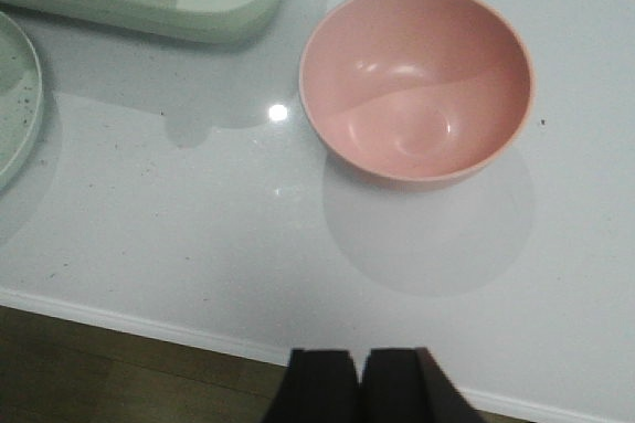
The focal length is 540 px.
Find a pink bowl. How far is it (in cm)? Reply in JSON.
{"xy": [415, 78], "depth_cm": 36.6}
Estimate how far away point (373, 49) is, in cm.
35.7
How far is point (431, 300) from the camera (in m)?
0.329
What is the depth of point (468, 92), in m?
0.348
